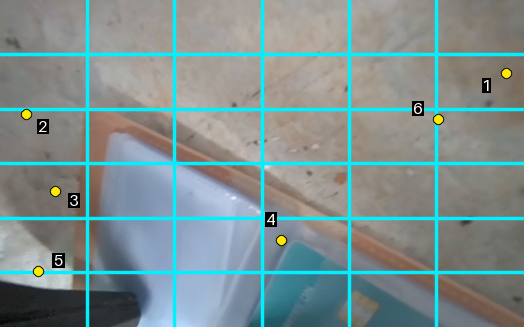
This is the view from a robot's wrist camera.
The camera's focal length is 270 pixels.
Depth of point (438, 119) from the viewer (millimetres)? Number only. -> 78
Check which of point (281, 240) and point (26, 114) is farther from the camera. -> point (26, 114)
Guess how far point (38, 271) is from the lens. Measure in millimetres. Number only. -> 135
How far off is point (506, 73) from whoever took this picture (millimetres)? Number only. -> 74
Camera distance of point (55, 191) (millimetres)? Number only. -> 122
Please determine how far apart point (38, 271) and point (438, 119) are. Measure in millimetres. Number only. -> 195
